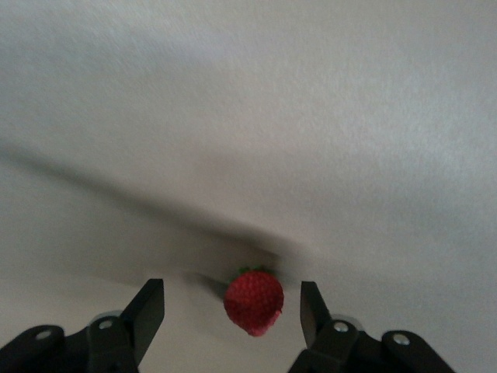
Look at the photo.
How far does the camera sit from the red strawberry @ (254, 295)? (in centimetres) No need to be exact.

I'd estimate 15 cm.

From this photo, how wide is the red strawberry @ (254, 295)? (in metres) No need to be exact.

Looks like 0.03 m.

